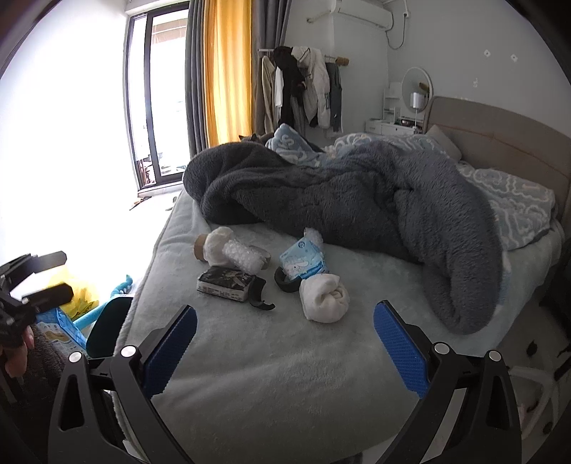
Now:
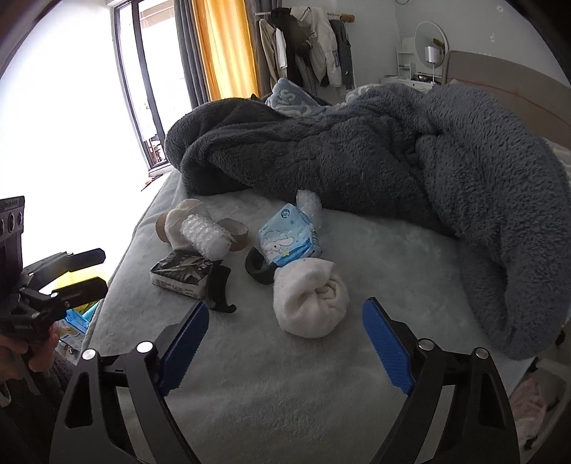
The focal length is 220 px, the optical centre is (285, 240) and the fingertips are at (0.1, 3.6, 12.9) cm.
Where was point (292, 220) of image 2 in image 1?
[306, 249]
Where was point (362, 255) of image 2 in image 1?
[353, 275]
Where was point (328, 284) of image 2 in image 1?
[336, 289]
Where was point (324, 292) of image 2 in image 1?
[335, 294]
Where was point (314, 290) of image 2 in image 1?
[329, 292]
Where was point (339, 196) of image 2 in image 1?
[335, 234]
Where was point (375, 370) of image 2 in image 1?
[369, 343]
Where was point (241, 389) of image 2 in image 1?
[285, 358]
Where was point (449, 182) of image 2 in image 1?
[415, 226]
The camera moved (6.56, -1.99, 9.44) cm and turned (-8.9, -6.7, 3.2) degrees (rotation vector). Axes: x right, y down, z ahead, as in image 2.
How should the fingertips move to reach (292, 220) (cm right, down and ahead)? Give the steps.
Same point in image 1: (306, 249)
Lens distortion: small
With the camera's turn undone = (306, 249) rotated by (8.9, 6.7, -3.2) degrees = (332, 213)
Parallax in x = 332 - 292 = 40 px
Pixels from centre = 332 - 285 = 47 px
Depth = (focal length × move right - pixels from centre × move ahead) / parallax = (220 × 6.56 - 47 × 9.44) / 40 = (1443.2 - 443.68) / 40 = 999.52 / 40 = 25.0 cm
Right of the camera = (x - centre x) × depth / focal length = (292 - 285) × 25.0 / 220 = 0.8 cm
Down from the camera = (y - centre y) × depth / focal length = (220 - 240) × 25.0 / 220 = -2.3 cm
Offset = (right, down, depth) - fingertips = (0.8, -2.3, 25.0) - (0.1, 3.6, 12.9) = (0.7, -5.9, 12.1) cm
Between the fingers? no
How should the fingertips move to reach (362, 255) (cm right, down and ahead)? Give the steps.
Same point in image 1: (353, 275)
Lens distortion: too large to triangulate
Depth by eye ≈ 23.4 cm
Right of the camera ≈ 8.6 cm
Down from the camera ≈ 1.6 cm
Offset = (right, down, depth) - fingertips = (8.6, 1.6, 23.4) - (0.1, 3.6, 12.9) = (8.5, -2.0, 10.5) cm
Between the fingers? no
